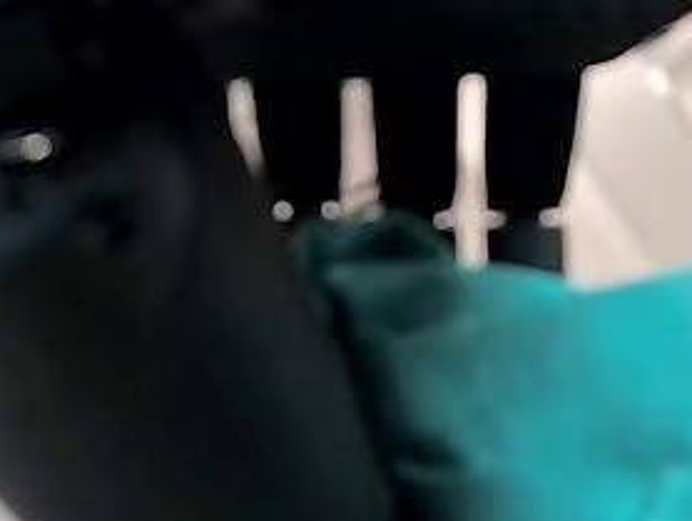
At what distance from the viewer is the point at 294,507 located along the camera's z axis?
0.071m

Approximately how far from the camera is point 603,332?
0.261 feet

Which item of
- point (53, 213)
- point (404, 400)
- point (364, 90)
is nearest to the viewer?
point (53, 213)

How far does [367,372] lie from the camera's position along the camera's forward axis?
8.3cm

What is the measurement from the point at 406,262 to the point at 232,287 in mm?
36

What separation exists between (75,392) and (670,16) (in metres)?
0.063

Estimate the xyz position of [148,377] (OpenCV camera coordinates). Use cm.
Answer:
(-1.6, 1.0, 6.5)

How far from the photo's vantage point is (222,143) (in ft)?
0.211

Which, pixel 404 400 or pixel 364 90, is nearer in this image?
pixel 404 400

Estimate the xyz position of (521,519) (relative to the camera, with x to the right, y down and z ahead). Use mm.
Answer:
(17, 26, 74)

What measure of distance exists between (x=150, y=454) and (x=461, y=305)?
3.7 centimetres

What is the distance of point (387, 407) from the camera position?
81 millimetres

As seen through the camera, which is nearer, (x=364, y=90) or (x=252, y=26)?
(x=252, y=26)

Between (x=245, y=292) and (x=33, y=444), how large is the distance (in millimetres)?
22

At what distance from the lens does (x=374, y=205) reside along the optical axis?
134 millimetres

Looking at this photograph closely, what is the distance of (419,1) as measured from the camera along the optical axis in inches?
2.53

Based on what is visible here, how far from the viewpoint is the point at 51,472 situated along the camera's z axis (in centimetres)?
6.7

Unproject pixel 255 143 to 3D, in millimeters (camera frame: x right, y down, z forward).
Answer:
(-15, -20, 127)

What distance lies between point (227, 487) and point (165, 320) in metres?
0.017

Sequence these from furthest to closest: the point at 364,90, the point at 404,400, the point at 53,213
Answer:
the point at 364,90
the point at 404,400
the point at 53,213

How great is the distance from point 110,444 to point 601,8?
2.27 inches

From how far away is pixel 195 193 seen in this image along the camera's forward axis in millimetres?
62

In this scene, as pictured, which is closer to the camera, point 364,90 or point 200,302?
point 200,302
